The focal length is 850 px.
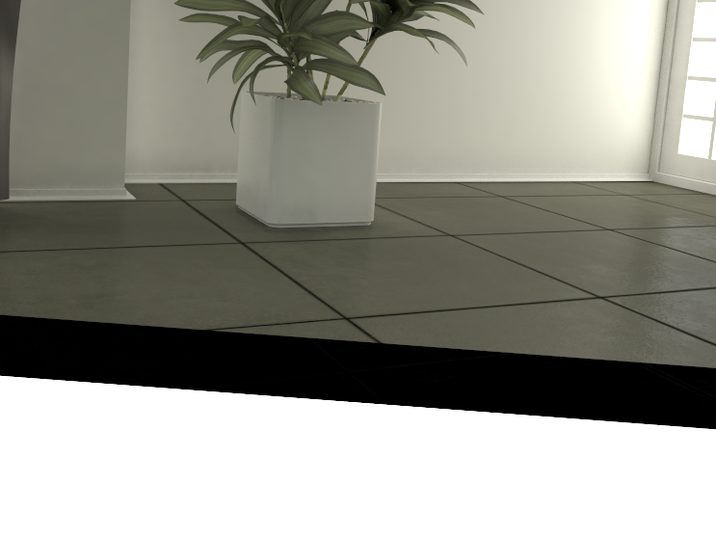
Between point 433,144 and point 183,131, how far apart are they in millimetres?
1016

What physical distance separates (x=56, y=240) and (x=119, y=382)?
66 centimetres

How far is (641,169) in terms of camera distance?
390 centimetres

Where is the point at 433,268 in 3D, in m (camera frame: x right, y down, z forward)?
(0.18, 0.00, 2.02)

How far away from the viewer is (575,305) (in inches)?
70.8

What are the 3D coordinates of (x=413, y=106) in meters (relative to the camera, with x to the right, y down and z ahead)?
(0.22, -0.64, 3.30)

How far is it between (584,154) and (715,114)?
1.87 feet

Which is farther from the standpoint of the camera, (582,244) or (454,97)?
(454,97)

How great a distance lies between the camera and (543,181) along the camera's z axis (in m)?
3.65

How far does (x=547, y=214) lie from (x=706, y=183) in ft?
3.85

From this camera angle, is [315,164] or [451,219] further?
[451,219]

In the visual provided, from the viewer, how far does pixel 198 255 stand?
199 cm

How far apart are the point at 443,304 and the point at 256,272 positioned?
42cm

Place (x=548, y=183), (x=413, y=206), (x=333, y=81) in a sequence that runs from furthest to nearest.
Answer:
(x=548, y=183) > (x=333, y=81) > (x=413, y=206)

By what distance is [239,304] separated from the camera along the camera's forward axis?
1642 millimetres

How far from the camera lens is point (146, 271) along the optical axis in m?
1.82

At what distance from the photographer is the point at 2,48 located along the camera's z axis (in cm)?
220

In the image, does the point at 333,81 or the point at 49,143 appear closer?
the point at 49,143

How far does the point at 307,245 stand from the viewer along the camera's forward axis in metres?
2.16

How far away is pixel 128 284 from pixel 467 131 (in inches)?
80.2

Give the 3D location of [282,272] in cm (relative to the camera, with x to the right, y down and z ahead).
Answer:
(-17, 1, 189)

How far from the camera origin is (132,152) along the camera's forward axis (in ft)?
9.45

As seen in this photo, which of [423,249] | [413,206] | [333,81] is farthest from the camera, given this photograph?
[333,81]
